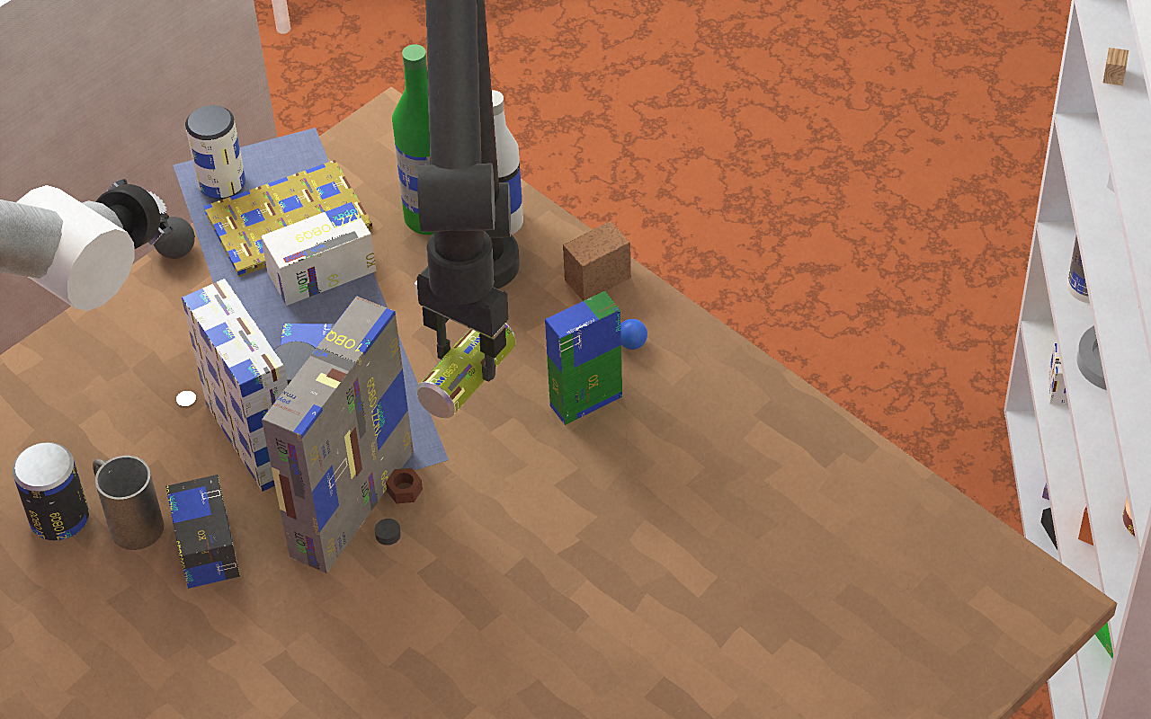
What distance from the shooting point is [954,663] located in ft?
9.467

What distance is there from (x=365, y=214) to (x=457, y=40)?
2.378ft

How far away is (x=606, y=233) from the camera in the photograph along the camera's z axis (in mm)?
3243

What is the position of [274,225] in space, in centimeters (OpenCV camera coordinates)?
(-40.8, -18.2, 335.0)

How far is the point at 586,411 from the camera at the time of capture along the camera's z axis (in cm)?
313.4

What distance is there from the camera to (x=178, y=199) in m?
3.858

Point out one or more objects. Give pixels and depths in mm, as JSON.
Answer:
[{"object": "mug", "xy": [129, 501], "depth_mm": 2952}, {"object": "box", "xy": [597, 261], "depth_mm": 3218}]

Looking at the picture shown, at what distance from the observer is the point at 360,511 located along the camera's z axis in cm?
301.9

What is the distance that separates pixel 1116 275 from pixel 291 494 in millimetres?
1224

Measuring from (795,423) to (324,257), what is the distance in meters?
0.655

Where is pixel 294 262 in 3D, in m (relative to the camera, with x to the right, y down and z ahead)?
(-0.366, -0.126, 3.221)

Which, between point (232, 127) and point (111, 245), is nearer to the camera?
point (111, 245)

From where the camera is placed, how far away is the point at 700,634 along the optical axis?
9.588 feet

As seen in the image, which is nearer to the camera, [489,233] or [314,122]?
[489,233]

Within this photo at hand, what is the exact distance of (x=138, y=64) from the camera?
362.1cm

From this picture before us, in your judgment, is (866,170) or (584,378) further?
(866,170)

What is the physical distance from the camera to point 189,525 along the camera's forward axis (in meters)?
2.963

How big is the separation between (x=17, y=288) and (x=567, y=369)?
1.055 meters
